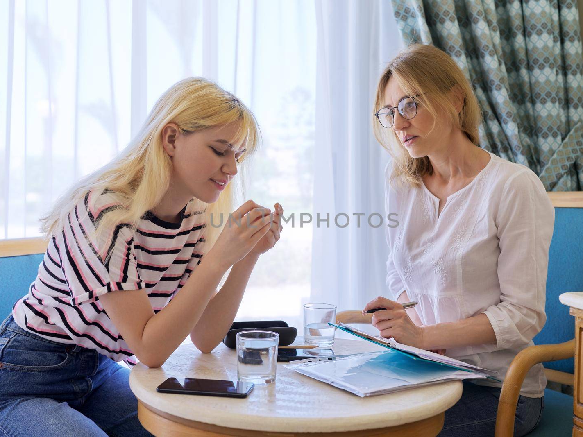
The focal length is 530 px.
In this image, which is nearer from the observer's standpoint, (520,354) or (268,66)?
(520,354)

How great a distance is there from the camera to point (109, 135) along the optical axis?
201 centimetres

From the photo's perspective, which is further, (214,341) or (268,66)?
(268,66)

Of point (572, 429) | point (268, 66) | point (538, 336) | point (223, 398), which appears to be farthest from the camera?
point (268, 66)

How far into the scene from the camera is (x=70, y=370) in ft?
4.32

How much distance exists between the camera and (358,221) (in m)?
2.45

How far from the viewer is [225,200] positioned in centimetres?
161

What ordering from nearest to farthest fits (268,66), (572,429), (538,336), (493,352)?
1. (572,429)
2. (493,352)
3. (538,336)
4. (268,66)

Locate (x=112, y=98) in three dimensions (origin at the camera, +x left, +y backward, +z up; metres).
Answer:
(0.67, -2.00, 0.45)

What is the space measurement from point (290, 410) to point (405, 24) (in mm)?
1923

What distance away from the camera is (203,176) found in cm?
134

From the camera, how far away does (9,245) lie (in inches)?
62.3

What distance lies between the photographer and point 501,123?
2.34 meters

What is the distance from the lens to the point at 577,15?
7.41 feet

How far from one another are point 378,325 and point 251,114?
65cm

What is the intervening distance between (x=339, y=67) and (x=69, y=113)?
1185 millimetres

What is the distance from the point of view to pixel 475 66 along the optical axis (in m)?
2.38

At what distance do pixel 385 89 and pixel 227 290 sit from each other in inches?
31.1

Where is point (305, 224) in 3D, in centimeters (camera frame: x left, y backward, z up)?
(-6, -240, -3)

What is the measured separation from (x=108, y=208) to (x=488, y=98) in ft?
6.00

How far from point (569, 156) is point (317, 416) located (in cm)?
190

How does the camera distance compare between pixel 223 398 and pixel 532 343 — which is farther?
pixel 532 343

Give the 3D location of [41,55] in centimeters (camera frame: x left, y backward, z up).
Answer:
(88, -188, 57)
